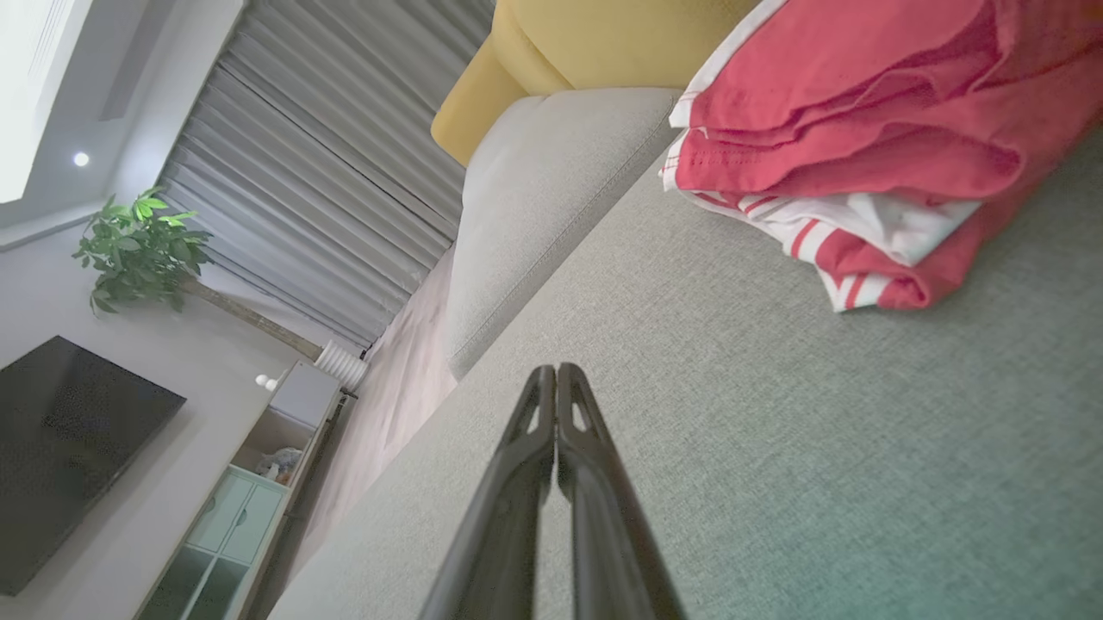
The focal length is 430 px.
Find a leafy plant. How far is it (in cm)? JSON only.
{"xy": [143, 248], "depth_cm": 256.8}
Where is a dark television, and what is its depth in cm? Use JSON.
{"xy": [86, 412], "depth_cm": 201.1}
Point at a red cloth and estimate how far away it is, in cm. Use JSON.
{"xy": [920, 100], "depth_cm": 11.6}
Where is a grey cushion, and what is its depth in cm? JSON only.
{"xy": [572, 143], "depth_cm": 70.1}
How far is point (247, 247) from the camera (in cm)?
343.4
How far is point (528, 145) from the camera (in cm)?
103.4
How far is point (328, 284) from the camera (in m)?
3.676
